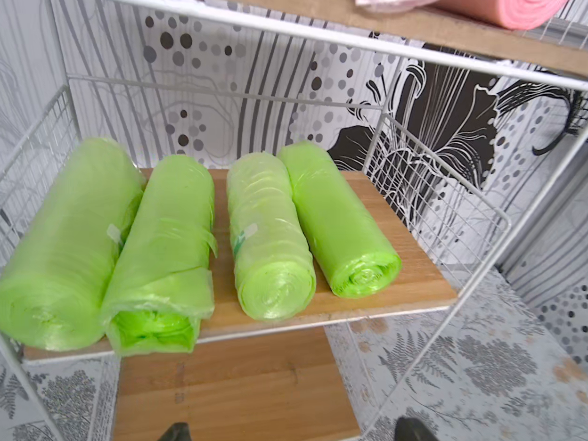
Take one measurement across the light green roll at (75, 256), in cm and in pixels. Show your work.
Actual span ≈ 13.5 cm
Opposite edges: (30, 346), (128, 155)
Span in the image = √((128 - 30)² + (346 - 155)²) = 215 px
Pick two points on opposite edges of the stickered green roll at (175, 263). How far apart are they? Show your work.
Actual span ≈ 5.0 cm
Opposite edges: (125, 244), (211, 277)
Span in the image = √((211 - 125)² + (277 - 244)²) = 92 px
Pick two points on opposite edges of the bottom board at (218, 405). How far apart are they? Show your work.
Actual span ≈ 28.3 cm
Opposite edges: (115, 424), (342, 383)
Span in the image = √((342 - 115)² + (424 - 383)²) = 231 px
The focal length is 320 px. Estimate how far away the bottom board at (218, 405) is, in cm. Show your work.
Distance from the camera = focal length × actual span / span in the image = 320 × 28.3 / 231 = 39.2 cm
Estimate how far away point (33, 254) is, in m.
0.15
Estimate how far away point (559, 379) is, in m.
0.53
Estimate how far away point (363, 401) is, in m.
0.45
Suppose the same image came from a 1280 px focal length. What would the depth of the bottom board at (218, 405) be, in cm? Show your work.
Distance from the camera = focal length × actual span / span in the image = 1280 × 28.3 / 231 = 156.8 cm
